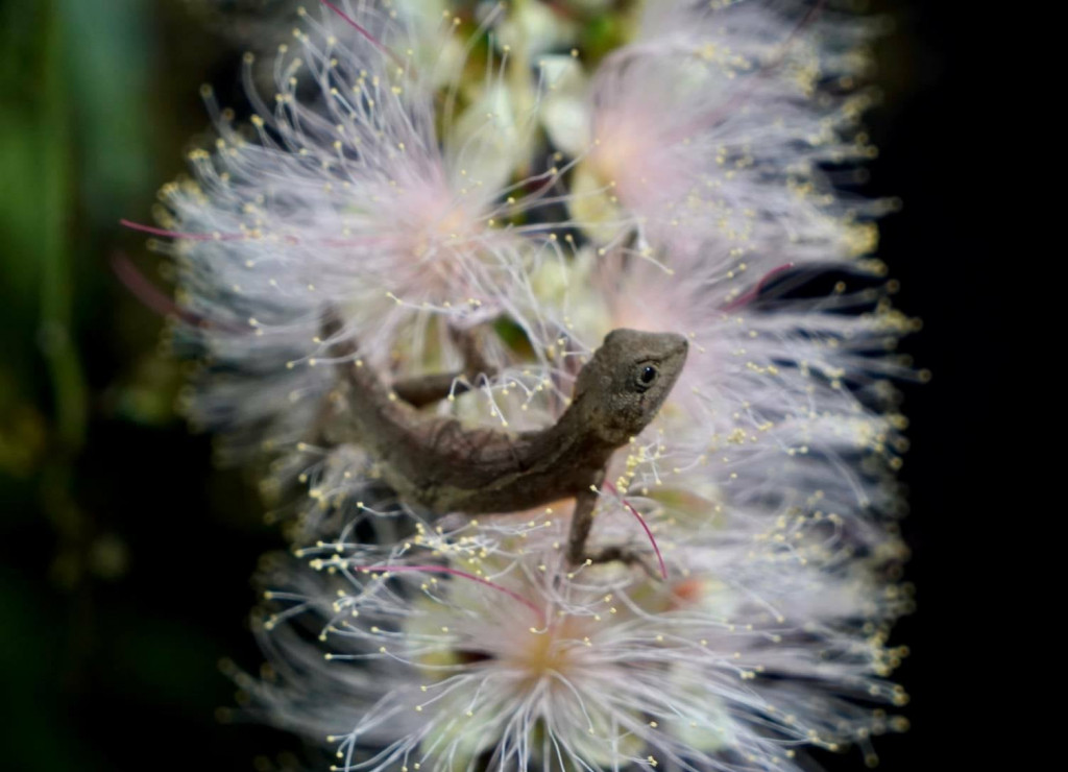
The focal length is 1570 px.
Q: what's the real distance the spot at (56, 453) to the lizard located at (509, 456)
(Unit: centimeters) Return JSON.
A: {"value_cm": 10.7}
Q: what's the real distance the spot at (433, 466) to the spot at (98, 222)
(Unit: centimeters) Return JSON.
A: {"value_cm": 10.4}
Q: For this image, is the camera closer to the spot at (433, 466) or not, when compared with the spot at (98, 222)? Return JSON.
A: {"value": true}
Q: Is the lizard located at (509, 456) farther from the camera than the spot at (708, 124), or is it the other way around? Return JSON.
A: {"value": "spot at (708, 124)"}
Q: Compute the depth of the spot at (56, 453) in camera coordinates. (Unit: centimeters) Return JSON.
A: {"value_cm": 28.4}
